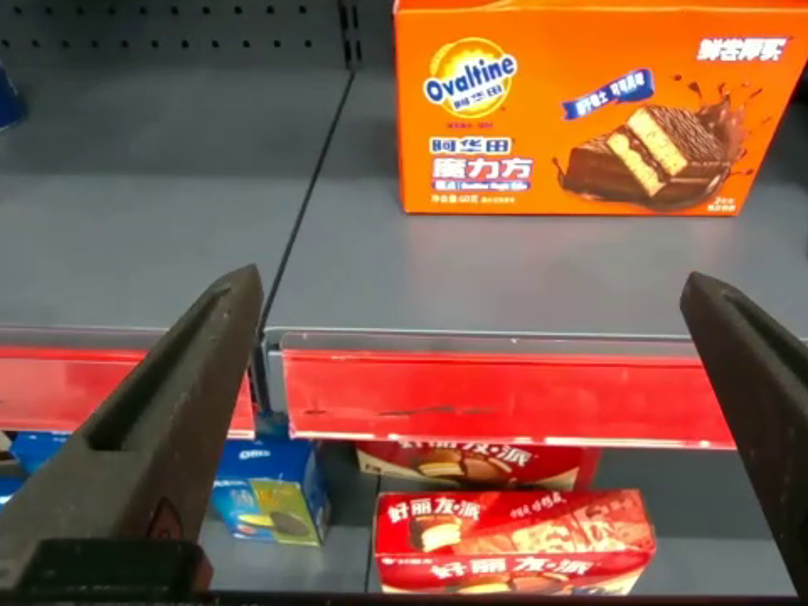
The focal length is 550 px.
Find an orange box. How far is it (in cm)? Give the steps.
Position in the image: (600, 110)
Edges: (398, 108), (785, 108)
Apparent span = 785 - 398 = 387 px
Physical span ≈ 17.7 cm
Distance from the camera = focal length * physical span / apparent span = 550 * 17.7 / 387 = 25.2 cm
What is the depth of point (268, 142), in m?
0.350
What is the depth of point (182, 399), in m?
0.085
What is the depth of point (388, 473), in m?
0.619
